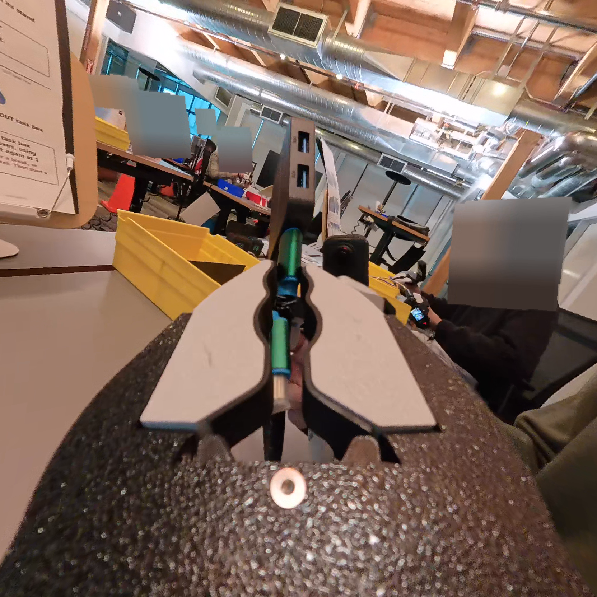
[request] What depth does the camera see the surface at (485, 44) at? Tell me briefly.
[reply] That's 3.309m.
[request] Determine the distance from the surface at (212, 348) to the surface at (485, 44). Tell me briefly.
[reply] That's roughly 4.875m.
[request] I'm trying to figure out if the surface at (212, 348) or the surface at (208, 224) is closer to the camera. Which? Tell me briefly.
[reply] Should be the surface at (212, 348).
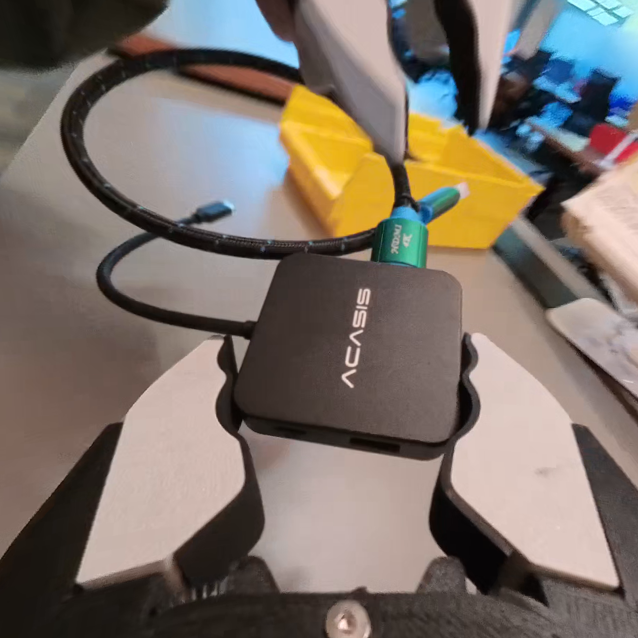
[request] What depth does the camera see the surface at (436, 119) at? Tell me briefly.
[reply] That's 0.611m.
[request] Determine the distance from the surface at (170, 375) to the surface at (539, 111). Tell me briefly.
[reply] That's roughly 6.014m.
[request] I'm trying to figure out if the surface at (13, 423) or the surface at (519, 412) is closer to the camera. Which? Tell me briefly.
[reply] Should be the surface at (519, 412).
